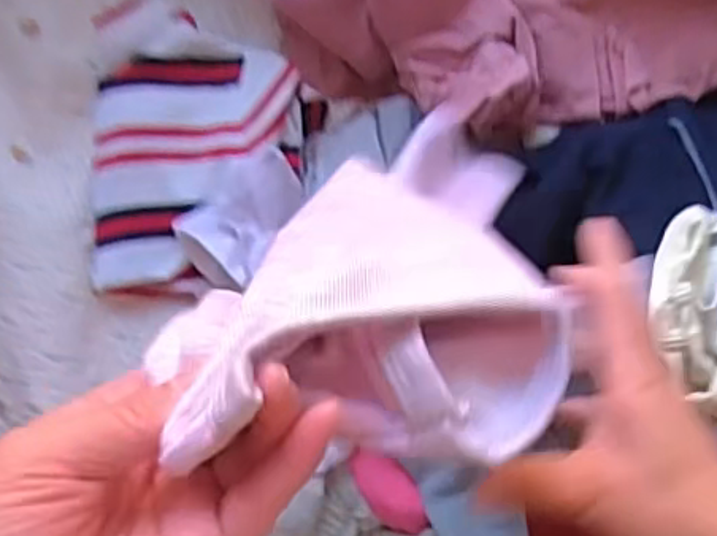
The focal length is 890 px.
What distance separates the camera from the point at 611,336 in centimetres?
34.9

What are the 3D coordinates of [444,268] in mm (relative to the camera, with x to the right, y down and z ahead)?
(30, 0, 304)

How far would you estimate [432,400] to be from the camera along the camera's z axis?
0.852 feet

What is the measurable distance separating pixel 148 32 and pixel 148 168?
0.126 m

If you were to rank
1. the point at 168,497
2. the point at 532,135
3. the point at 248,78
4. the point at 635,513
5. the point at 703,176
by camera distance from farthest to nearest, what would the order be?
the point at 248,78 > the point at 532,135 > the point at 703,176 > the point at 635,513 > the point at 168,497

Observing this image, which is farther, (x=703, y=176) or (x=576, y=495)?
(x=703, y=176)

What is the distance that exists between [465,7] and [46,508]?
0.599m

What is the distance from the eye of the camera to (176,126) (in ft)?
2.815

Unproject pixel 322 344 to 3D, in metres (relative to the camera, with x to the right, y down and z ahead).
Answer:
(-0.010, 0.024, 0.274)

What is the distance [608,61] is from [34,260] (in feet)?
1.779

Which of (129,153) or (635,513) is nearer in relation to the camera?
(635,513)

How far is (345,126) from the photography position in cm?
86.2

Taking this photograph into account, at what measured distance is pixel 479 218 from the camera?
569mm

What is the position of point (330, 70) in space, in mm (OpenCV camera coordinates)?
(-24, -187, 876)

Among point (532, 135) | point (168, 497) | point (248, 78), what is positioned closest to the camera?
point (168, 497)

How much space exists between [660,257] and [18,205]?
588 millimetres

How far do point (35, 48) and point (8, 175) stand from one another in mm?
122

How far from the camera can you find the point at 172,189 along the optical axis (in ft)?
2.837

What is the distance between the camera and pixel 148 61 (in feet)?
2.868

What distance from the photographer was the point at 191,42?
0.869m

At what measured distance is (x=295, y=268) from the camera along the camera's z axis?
294mm

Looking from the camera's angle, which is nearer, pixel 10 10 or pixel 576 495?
pixel 576 495

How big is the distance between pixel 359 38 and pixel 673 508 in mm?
597
